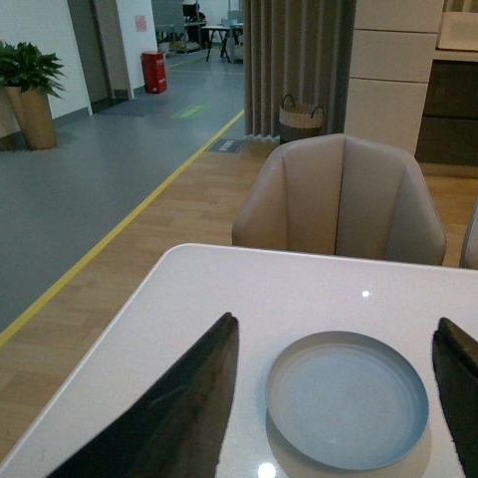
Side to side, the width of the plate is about 19.7 cm.
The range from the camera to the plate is 50.2 cm.
